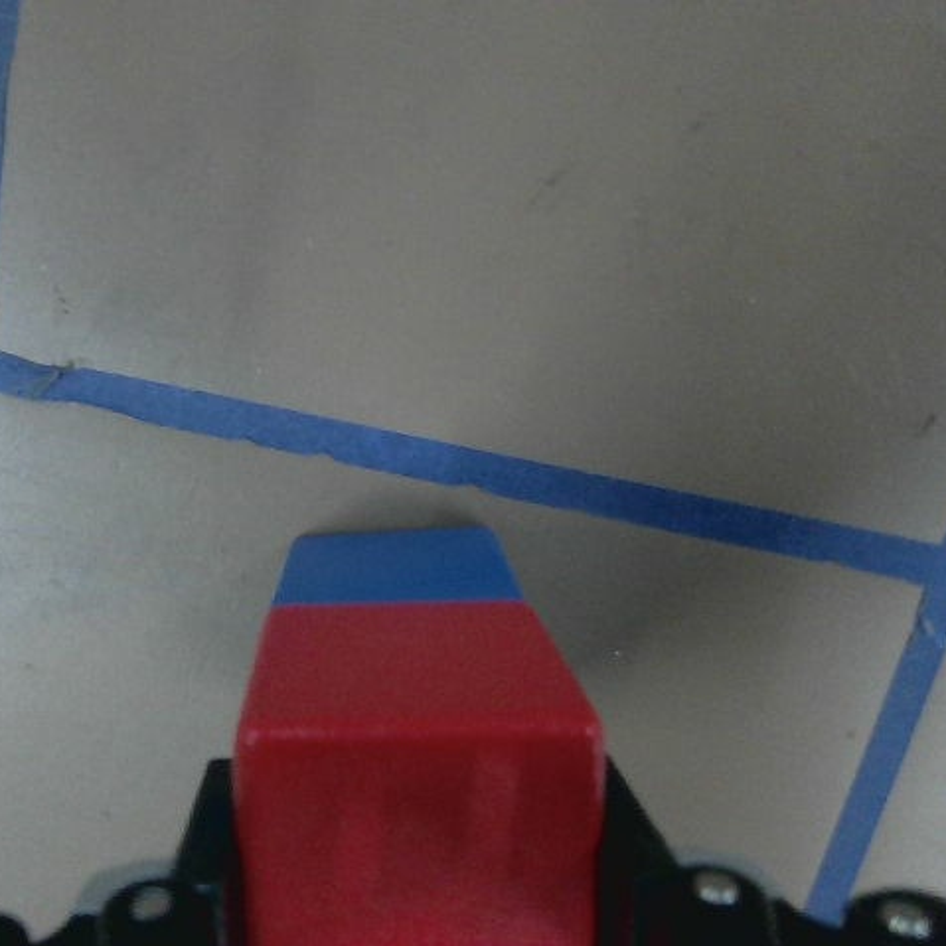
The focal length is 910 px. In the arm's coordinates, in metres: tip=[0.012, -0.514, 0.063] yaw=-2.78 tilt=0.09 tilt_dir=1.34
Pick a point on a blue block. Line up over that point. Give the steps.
Blue block: at (395, 567)
Going straight down, the gripper lands at: (407, 810)
Gap right in the image ≈ -0.002 m
Gap up in the image ≈ 0.035 m
Image right, in the arm's axes = (cos(yaw), sin(yaw)) = (cos(-2.78), sin(-2.78)) = (-0.935, -0.354)
Image up, in the arm's axes = (-sin(yaw), cos(yaw)) = (0.354, -0.935)
Move = gap right × image right + gap up × image up = -0.002 × (-0.935, -0.354) + 0.035 × (0.354, -0.935) = (0.014, -0.032) m
New position = tip + move = (0.012, -0.514) + (0.014, -0.032) = (0.026, -0.546) m
Length of the move = √(0.014² + (-0.032)²) = 0.035 m
Lined up already (within 0.02 m)? 0.035 ≥ 0.02, so no
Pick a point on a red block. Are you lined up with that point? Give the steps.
Red block: at (425, 761)
Going straight down, the gripper lands at: (407, 810)
Gap right in the image ≈ 0.002 m
Gap up in the image ≈ 0.027 m
Image right, in the arm's axes = (cos(yaw), sin(yaw)) = (cos(-2.78), sin(-2.78)) = (-0.935, -0.354)
Image up, in the arm's axes = (-sin(yaw), cos(yaw)) = (0.354, -0.935)
Move = gap right × image right + gap up × image up = 0.002 × (-0.935, -0.354) + 0.027 × (0.354, -0.935) = (0.008, -0.026) m
New position = tip + move = (0.012, -0.514) + (0.008, -0.026) = (0.020, -0.540) m
Length of the move = √(0.008² + (-0.026)²) = 0.027 m
Lined up (within 0.02 m)? 0.027 ≥ 0.02, so no
